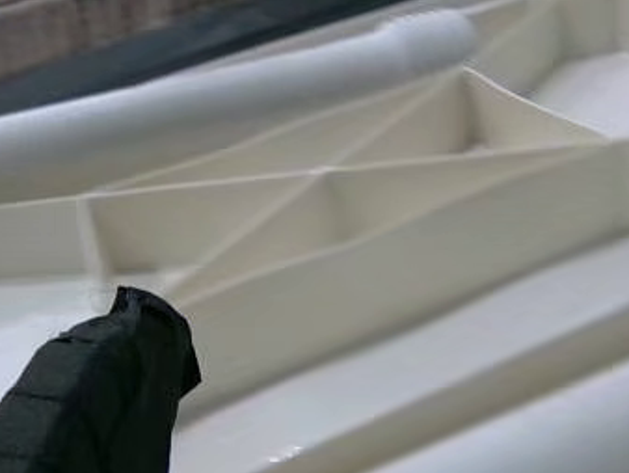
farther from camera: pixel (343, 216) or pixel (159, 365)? I think pixel (343, 216).
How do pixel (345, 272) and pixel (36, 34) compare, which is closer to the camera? Pixel (345, 272) is the nearer one.
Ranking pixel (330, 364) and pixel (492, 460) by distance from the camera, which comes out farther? Pixel (330, 364), it's more distant.
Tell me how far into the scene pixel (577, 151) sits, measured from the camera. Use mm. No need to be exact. Pixel (577, 151) sits about 214 mm away.
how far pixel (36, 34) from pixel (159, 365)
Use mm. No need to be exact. That's roughly 995 mm.
